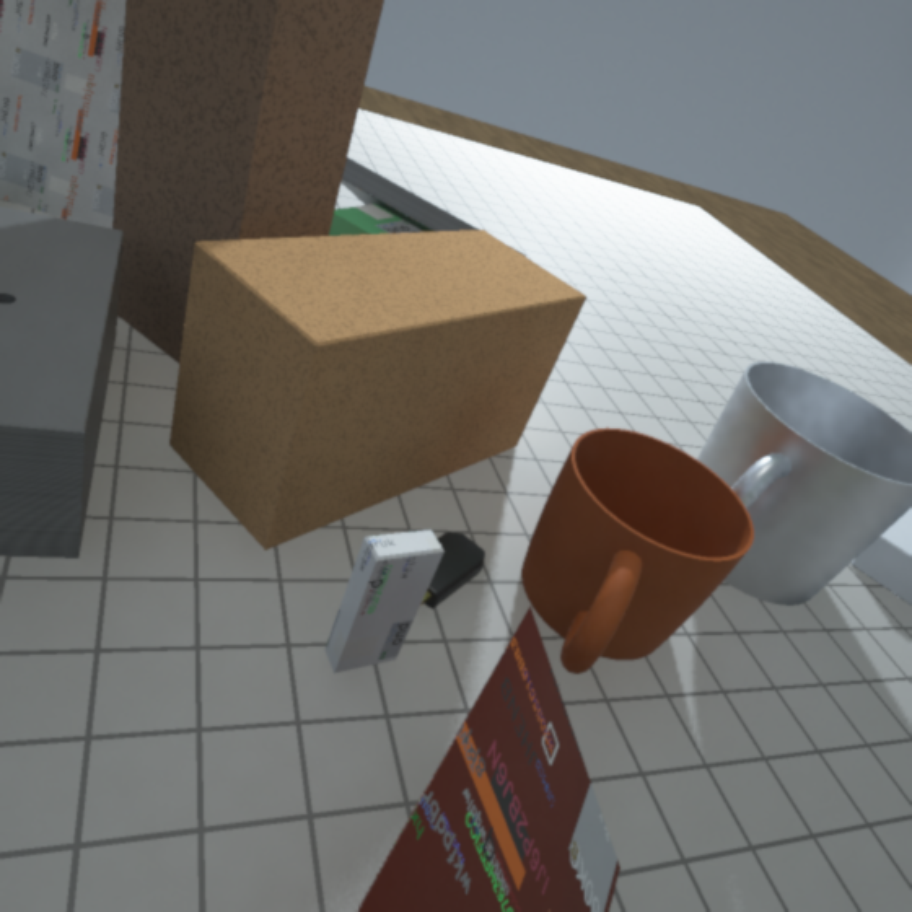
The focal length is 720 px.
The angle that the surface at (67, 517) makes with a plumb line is 0°.
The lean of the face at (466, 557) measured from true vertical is 89°.
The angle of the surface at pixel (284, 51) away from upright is 0°.
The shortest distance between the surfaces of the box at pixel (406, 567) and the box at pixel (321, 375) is 45mm.
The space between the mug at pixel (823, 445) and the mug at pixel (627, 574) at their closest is 4mm.
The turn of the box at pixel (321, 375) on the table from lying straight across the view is 47°.
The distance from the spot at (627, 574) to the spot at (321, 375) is 112mm.
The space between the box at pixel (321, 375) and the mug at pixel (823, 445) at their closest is 79mm.
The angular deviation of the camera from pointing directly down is 56°.
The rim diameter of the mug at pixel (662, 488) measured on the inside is 69mm.
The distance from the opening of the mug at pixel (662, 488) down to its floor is 57mm.
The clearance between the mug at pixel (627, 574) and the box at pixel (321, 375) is 47mm.
